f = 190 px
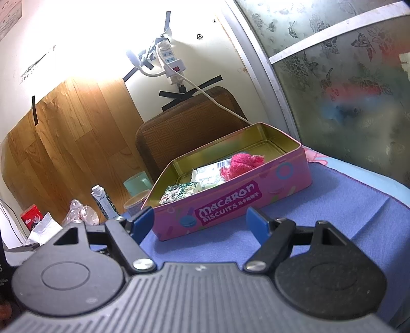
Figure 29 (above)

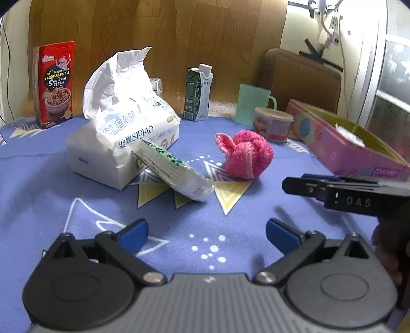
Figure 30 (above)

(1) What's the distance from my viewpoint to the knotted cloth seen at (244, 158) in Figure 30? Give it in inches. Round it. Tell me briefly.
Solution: Around 8 inches.
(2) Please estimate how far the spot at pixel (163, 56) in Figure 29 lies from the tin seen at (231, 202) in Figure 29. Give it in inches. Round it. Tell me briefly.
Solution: Looks like 20 inches.
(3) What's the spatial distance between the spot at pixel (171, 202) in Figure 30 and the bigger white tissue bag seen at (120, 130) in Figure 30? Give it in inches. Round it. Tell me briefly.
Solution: Close to 4 inches.
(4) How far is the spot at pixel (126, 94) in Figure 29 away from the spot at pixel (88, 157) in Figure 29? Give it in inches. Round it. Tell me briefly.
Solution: That's roughly 11 inches.
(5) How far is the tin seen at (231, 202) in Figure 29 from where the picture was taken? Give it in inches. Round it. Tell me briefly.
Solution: 11 inches.
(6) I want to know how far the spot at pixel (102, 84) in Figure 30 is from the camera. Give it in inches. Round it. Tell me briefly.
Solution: Its depth is about 6 inches.
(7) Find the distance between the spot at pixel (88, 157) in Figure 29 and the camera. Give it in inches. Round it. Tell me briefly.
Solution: Around 24 inches.
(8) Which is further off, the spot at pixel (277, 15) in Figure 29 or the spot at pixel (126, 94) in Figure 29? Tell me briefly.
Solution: The farther one is the spot at pixel (126, 94) in Figure 29.
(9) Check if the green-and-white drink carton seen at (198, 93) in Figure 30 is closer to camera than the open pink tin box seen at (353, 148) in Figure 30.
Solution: No
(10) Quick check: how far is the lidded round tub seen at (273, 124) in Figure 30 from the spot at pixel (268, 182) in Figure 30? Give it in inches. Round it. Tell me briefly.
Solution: Around 7 inches.
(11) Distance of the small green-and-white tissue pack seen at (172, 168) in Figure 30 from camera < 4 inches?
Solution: No
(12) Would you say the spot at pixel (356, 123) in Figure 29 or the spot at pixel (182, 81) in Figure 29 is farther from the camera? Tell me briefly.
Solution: The spot at pixel (182, 81) in Figure 29, it's more distant.
